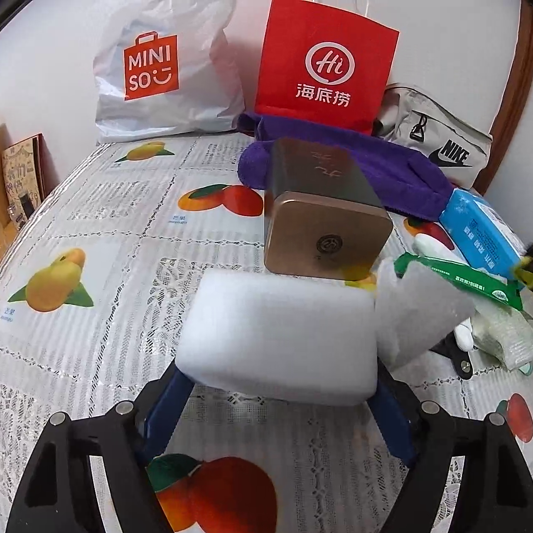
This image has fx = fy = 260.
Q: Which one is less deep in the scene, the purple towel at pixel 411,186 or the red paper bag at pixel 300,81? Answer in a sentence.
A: In the comparison between the purple towel at pixel 411,186 and the red paper bag at pixel 300,81, the closer to the camera is the purple towel.
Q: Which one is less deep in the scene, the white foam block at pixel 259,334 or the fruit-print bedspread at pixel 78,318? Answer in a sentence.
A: In the comparison between the white foam block at pixel 259,334 and the fruit-print bedspread at pixel 78,318, the closer to the camera is the white foam block.
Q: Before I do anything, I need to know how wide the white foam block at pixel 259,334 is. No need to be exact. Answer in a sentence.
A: The white foam block at pixel 259,334 is approximately 0.05m in width.
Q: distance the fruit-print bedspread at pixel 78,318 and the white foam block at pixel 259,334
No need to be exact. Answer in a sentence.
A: The 3D distance between the fruit-print bedspread at pixel 78,318 and the white foam block at pixel 259,334 comes to 0.13m.
